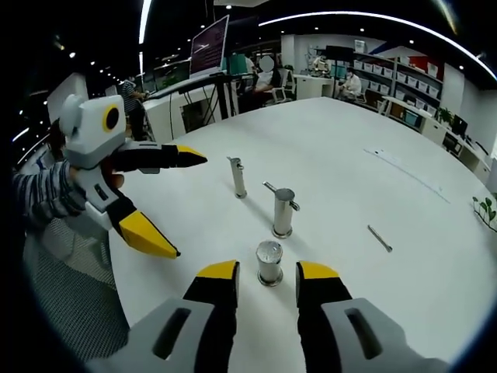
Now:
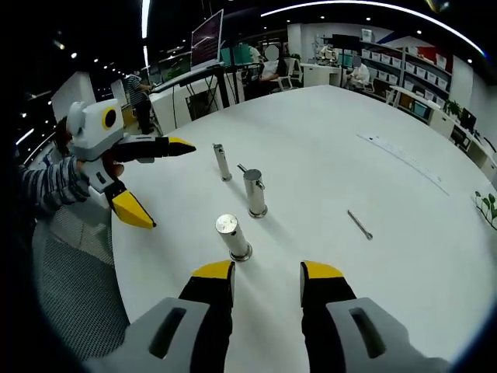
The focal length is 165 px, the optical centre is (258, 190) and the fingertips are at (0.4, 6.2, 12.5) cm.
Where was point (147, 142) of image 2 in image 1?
[152, 150]
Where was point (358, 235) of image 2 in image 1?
[379, 249]
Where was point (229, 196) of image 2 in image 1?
[247, 214]
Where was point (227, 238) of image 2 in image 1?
[266, 265]
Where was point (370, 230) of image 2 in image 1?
[389, 243]
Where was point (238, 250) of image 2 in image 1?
[271, 275]
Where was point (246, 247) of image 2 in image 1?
[279, 272]
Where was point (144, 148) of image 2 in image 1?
[149, 156]
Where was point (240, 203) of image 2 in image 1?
[260, 222]
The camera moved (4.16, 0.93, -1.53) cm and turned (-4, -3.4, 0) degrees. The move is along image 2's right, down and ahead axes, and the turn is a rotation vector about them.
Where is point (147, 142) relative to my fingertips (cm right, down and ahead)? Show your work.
Match in image 1: (152, 150)
Lens distortion: too large to triangulate
Estimated depth ~ 19.7 cm
Right of the camera ~ -16.6 cm
Down from the camera ~ -7.1 cm
From the fingertips = (right, down, depth) - fingertips = (-16.6, -7.1, 19.7) - (0.4, 6.2, 12.5) = (-17.0, -13.3, 7.2) cm
If I closed now, would that point be between the fingertips? no
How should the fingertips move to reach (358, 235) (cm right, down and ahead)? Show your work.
Match in image 1: (379, 249)
Lens distortion: too large to triangulate
Estimated depth ~ 17.4 cm
Right of the camera ~ 12.5 cm
Down from the camera ~ 5.8 cm
From the fingertips = (right, down, depth) - fingertips = (12.5, 5.8, 17.4) - (0.4, 6.2, 12.5) = (12.1, -0.4, 4.9) cm
If I closed now, would that point be between the fingertips? no
